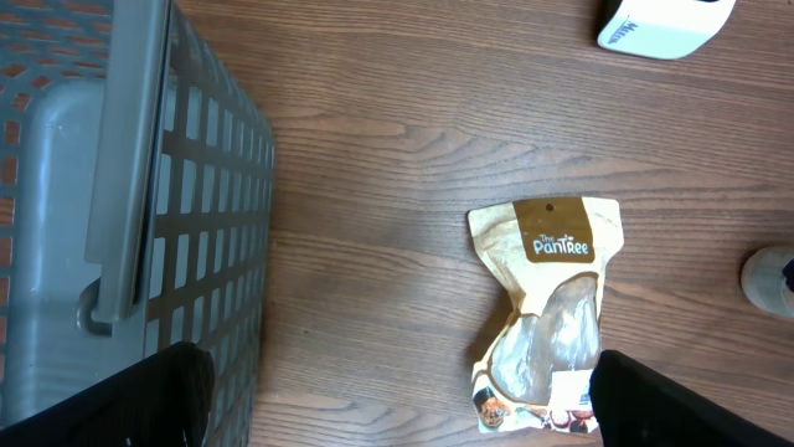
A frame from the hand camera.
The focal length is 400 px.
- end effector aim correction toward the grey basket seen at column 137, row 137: 9 centimeters to the left and 4 centimeters up
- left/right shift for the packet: 14 centimeters to the right
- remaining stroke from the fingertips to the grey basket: 7 centimeters
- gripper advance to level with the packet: 26 centimeters
